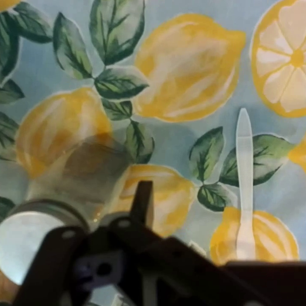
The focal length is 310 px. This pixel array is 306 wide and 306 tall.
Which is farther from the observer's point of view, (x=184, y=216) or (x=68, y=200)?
(x=184, y=216)

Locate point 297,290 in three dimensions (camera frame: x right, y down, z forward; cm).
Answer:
(3.9, 3.7, 8.1)

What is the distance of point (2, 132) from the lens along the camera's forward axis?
0.240 m

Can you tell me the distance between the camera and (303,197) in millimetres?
229

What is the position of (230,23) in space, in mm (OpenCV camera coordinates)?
(51, -85, 201)

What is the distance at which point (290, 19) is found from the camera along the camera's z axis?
0.196m

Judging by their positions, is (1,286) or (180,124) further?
(1,286)

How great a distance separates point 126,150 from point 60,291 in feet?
0.511

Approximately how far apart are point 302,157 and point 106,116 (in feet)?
0.479

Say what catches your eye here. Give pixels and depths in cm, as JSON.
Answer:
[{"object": "white knife", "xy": [245, 169], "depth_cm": 22.8}]

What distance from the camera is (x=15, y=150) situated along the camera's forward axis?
0.244 metres

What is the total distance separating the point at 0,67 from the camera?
0.755 ft

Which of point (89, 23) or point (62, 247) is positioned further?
point (89, 23)

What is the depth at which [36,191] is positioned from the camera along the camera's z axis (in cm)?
15.8

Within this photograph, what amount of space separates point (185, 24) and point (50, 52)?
95 millimetres

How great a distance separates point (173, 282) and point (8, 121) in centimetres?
19.8

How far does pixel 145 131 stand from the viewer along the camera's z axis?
22.9cm

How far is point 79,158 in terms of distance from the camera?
204 mm
